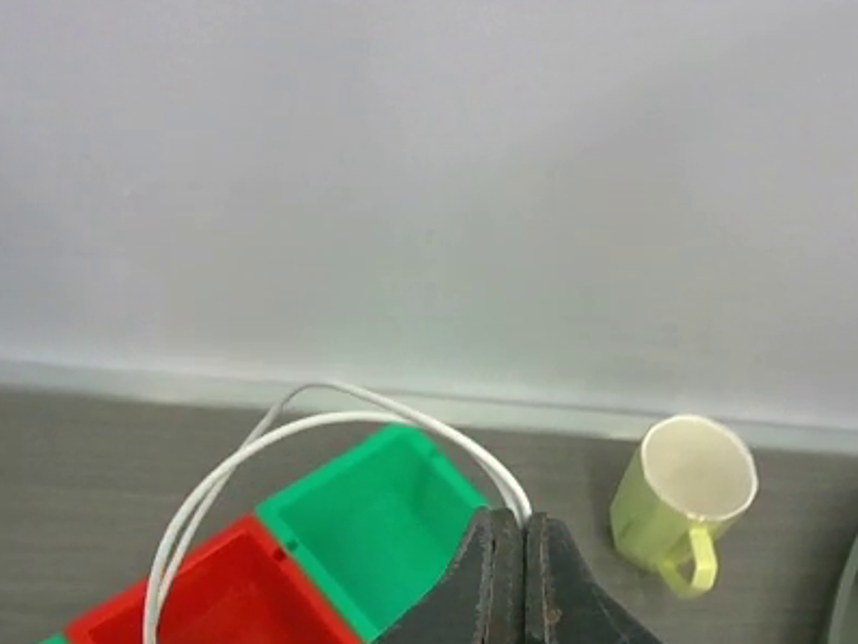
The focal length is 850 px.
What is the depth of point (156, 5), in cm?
42.3
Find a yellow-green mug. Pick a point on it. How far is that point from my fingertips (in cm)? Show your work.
Where the fingertips would meet: pixel (523, 528), depth ≈ 14.9 cm
Yellow-green mug: pixel (686, 485), depth ≈ 61.4 cm
Forward = object depth − fingertip depth = 61.4 − 14.9 = 46.5 cm
Right of the fingertips ≈ 10.7 cm
Down from the fingertips ≈ 2.6 cm
Total distance = √(forward² + right² + down²) = √(46.5² + 10.7² + 2.6²) = 47.8 cm
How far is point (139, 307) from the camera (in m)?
0.603
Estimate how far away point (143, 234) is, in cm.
54.6
